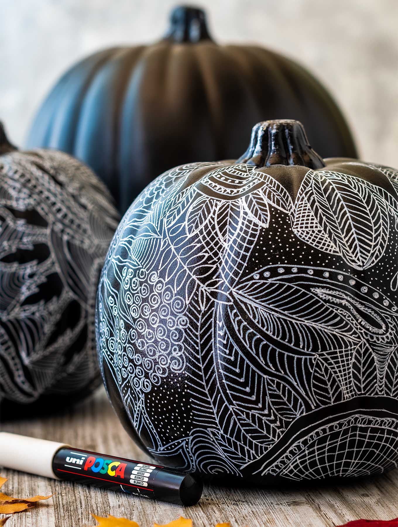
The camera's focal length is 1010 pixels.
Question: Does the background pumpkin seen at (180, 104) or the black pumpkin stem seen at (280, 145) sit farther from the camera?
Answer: The background pumpkin

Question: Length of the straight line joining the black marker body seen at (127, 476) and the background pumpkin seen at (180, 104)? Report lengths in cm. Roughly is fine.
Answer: 35 centimetres

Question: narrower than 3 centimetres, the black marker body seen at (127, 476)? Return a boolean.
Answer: True

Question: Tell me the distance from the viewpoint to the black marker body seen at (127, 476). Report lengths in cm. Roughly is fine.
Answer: 51 centimetres

